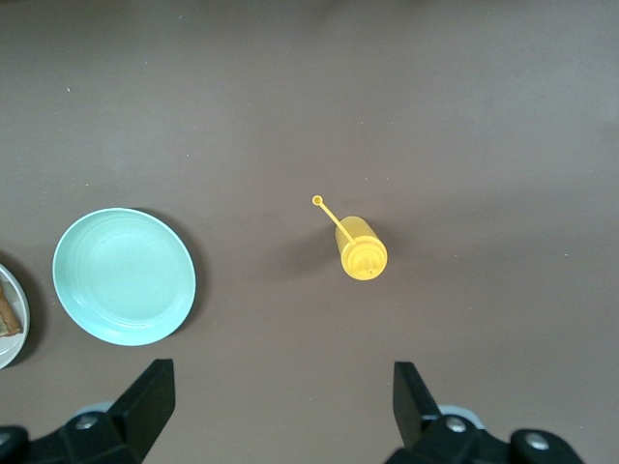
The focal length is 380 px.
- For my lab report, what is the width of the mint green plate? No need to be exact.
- 0.20 m.
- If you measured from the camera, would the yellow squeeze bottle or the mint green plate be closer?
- The yellow squeeze bottle.
